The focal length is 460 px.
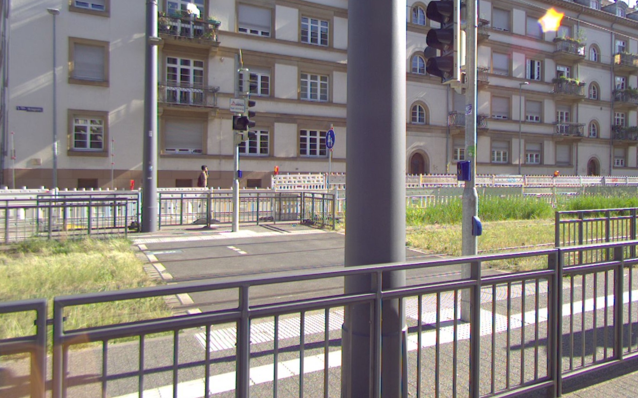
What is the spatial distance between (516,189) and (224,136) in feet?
48.4

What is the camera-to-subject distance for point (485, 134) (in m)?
32.9

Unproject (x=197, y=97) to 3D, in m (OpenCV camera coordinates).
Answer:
(-6.36, -5.15, 24.69)

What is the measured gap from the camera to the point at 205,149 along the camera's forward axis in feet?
80.3

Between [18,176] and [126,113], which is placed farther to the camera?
[126,113]

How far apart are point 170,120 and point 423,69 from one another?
69.6 ft

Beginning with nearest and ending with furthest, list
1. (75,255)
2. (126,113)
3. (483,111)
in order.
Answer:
(75,255)
(126,113)
(483,111)

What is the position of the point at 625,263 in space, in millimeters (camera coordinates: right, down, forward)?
(5065, 1038, 7390)

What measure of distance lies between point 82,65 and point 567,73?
3501 cm

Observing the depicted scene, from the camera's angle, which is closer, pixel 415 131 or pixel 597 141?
pixel 415 131

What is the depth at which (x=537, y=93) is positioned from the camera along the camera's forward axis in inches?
1379

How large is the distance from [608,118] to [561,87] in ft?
25.9

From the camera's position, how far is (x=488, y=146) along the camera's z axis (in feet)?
109

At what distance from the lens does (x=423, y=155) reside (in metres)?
30.6

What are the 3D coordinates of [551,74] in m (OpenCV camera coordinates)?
(18.69, -9.64, 35.64)

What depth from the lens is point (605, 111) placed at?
38907mm

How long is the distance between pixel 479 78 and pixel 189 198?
76.9 ft

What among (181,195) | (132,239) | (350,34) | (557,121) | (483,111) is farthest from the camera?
(557,121)

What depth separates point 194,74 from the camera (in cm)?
2453

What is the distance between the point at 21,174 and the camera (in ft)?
69.7

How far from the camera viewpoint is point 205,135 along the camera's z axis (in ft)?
80.2

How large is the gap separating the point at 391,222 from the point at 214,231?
4.87 m

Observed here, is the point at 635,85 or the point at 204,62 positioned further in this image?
the point at 635,85
